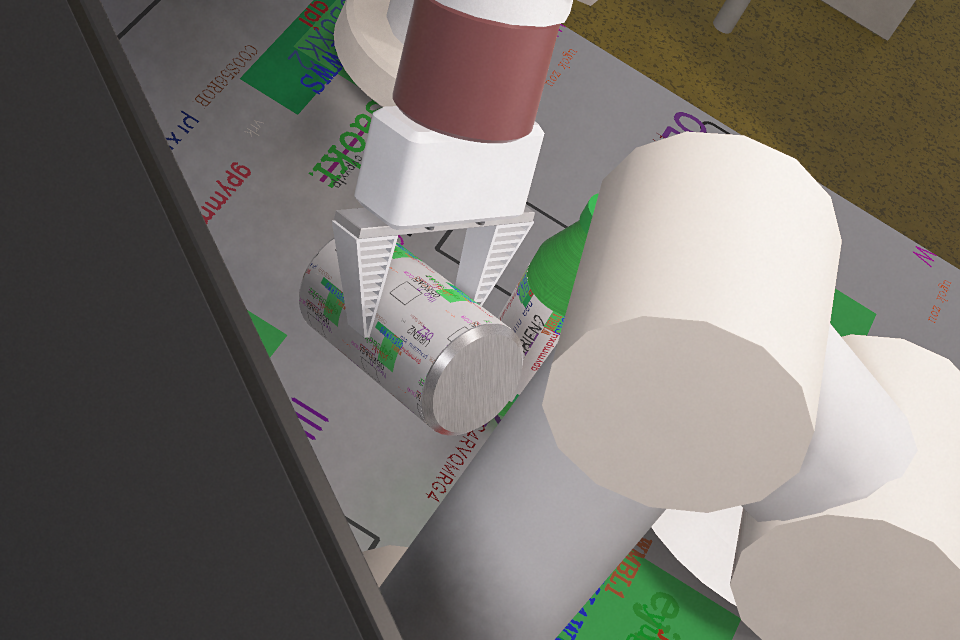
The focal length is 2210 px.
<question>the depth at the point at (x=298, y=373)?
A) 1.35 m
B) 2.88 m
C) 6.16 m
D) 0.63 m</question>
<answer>A)</answer>
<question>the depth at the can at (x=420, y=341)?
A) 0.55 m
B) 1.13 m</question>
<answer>B)</answer>
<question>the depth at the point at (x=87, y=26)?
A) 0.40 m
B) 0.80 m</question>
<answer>B)</answer>
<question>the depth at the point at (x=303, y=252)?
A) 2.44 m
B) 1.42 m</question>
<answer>B)</answer>
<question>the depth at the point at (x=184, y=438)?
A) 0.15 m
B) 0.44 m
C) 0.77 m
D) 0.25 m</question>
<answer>C)</answer>
